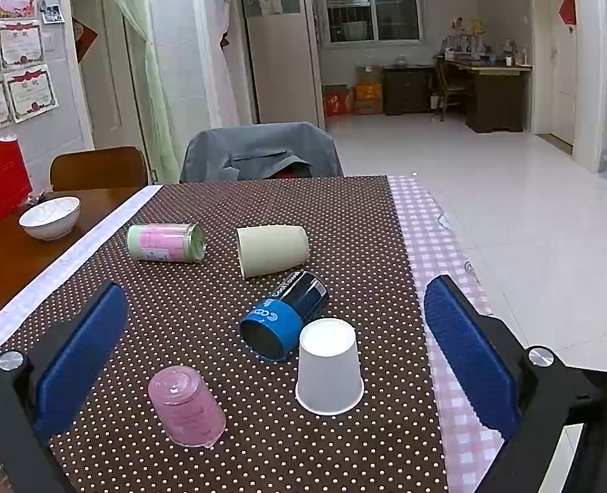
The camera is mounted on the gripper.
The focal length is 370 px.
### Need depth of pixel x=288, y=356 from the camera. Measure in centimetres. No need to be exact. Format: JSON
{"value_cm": 44}

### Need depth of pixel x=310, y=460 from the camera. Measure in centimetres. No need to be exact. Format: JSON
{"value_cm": 31}

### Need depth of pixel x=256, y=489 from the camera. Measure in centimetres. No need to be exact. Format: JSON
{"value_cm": 29}

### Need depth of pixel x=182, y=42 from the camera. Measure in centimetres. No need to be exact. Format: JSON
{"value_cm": 214}

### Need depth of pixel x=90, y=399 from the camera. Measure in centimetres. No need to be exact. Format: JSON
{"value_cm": 37}

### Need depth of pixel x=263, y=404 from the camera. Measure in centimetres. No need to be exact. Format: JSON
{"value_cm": 38}

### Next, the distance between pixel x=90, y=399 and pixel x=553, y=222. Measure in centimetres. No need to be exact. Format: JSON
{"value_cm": 238}

